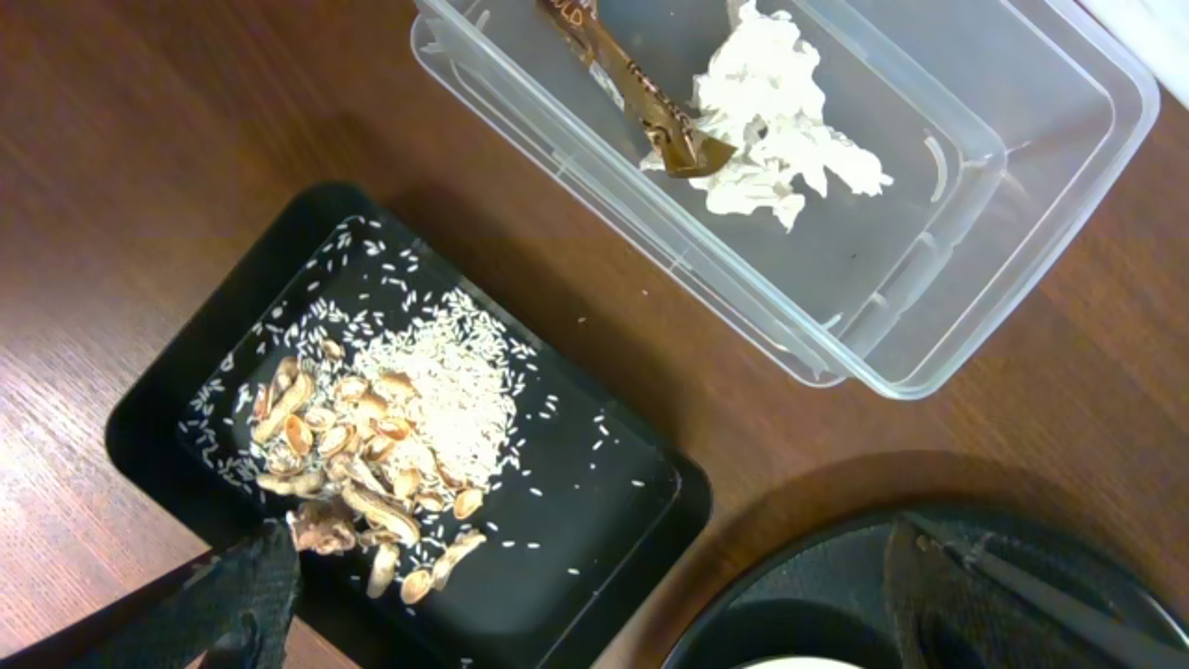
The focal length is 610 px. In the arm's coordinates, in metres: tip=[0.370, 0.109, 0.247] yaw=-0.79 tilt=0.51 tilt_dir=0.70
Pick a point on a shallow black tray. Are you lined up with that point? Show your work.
Shallow black tray: at (522, 614)
Going straight down, the gripper lands at: (573, 420)
Error right in the image ≈ -0.028 m
Error up in the image ≈ -0.110 m
Image right, in the arm's axes = (cos(yaw), sin(yaw)) = (cos(-0.79), sin(-0.79)) = (0.704, -0.710)
Image up, in the arm's axes = (-sin(yaw), cos(yaw)) = (0.710, 0.704)
Move = error right * image right + error up * image up = -0.028 * (0.704, -0.710) + (-0.110) * (0.710, 0.704) = (-0.098, -0.058) m
New position = tip + move = (0.370, 0.109) + (-0.098, -0.058) = (0.272, 0.051) m
Distance to move = sqrt((-0.098)^2 + (-0.058)^2) = 0.114 m
Lined up (within 0.02 m)? 0.114 >= 0.02, so no
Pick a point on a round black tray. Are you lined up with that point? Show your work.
Round black tray: at (799, 606)
Going straight down, the gripper lands at: (573, 420)
Error right in the image ≈ 0.132 m
Error up in the image ≈ -0.105 m
Image right, in the arm's axes = (cos(yaw), sin(yaw)) = (cos(-0.79), sin(-0.79)) = (0.704, -0.710)
Image up, in the arm's axes = (-sin(yaw), cos(yaw)) = (0.710, 0.704)
Move = error right * image right + error up * image up = 0.132 * (0.704, -0.710) + (-0.105) * (0.710, 0.704) = (0.018, -0.168) m
New position = tip + move = (0.370, 0.109) + (0.018, -0.168) = (0.388, -0.059) m
Distance to move = sqrt(0.018^2 + (-0.168)^2) = 0.169 m
Lined up (within 0.02 m)? 0.169 >= 0.02, so no
